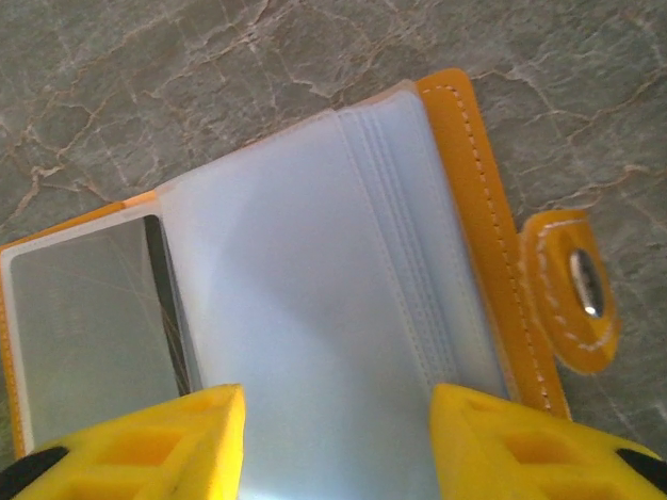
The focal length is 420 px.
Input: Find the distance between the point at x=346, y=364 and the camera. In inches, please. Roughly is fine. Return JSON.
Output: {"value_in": 4}
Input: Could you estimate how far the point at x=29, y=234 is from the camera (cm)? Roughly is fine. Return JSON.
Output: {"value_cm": 14}
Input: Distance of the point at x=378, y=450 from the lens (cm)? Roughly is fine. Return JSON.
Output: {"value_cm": 10}
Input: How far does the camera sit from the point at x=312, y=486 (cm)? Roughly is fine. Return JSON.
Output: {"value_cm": 10}
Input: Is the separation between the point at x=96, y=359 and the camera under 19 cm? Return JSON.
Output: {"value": true}
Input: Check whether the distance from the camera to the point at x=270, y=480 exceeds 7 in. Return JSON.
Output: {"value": false}
